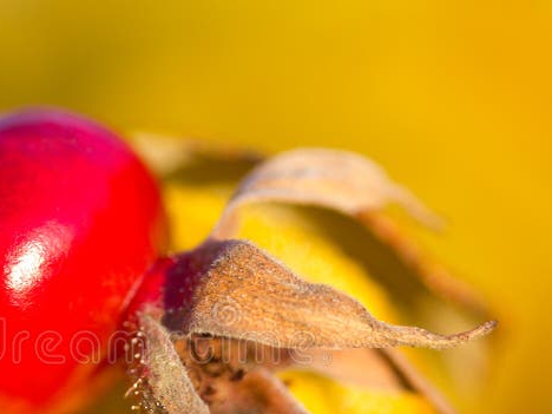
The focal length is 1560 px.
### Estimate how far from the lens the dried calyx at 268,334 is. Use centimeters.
Approximately 10.3 cm.

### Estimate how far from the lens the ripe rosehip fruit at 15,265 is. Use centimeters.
Approximately 10.6 cm.

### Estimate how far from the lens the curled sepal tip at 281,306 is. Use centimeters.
Approximately 10.4 cm.

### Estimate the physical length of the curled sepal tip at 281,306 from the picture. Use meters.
around 0.021 m

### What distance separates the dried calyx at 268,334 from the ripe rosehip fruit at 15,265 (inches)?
Estimated: 0.7 in.

